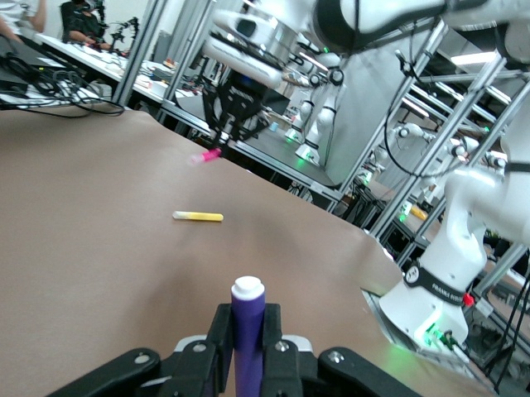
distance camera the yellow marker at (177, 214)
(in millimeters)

681mm

